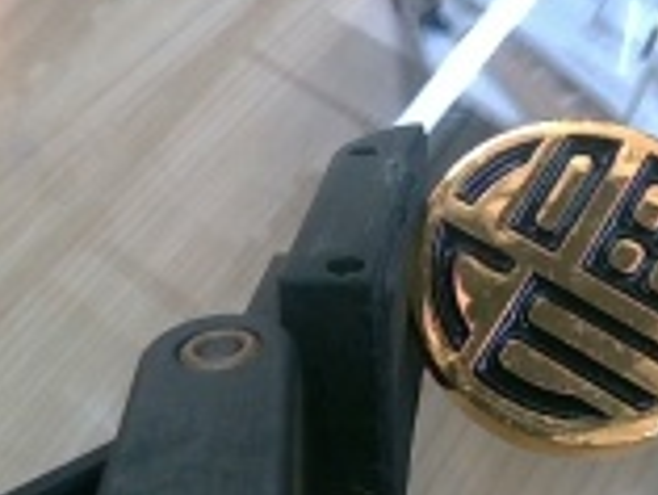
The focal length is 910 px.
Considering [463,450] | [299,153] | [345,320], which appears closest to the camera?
[345,320]

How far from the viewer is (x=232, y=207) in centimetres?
22.9

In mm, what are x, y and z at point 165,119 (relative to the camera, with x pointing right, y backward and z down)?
(-41, -242, -33)

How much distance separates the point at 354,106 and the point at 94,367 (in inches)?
3.45

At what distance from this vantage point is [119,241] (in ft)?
0.753

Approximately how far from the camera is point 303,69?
0.243 metres

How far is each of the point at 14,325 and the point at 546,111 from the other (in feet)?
0.429

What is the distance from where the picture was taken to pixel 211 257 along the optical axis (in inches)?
8.83

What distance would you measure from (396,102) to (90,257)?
8.3 centimetres

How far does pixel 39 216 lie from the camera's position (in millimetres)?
236

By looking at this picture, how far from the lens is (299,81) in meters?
0.242

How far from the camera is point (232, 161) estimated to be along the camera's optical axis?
234mm

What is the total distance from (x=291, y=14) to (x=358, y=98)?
0.034 m

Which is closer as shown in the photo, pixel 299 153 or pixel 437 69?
pixel 437 69

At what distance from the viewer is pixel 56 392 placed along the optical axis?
216 millimetres

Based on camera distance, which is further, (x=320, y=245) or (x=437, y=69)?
(x=437, y=69)

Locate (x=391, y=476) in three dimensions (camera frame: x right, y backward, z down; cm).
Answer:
(0.6, -8.1, 2.0)

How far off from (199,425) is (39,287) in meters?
0.171

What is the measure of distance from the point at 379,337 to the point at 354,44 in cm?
17.8

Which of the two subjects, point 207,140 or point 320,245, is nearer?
point 320,245

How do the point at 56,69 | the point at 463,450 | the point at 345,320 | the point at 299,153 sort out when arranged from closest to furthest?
the point at 345,320
the point at 463,450
the point at 299,153
the point at 56,69

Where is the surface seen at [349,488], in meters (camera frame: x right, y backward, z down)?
(0.002, -0.082, 0.021)

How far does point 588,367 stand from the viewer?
0.088 metres
